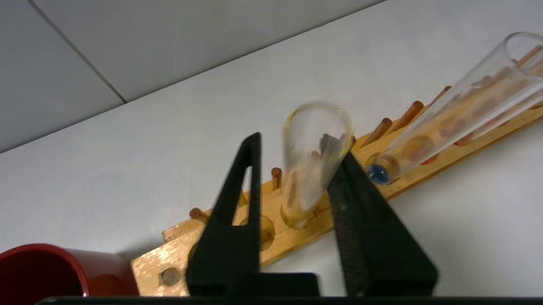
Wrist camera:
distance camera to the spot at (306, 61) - 32 cm
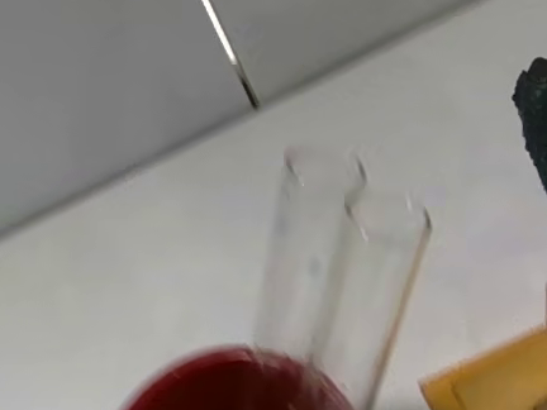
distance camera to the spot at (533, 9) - 40 cm
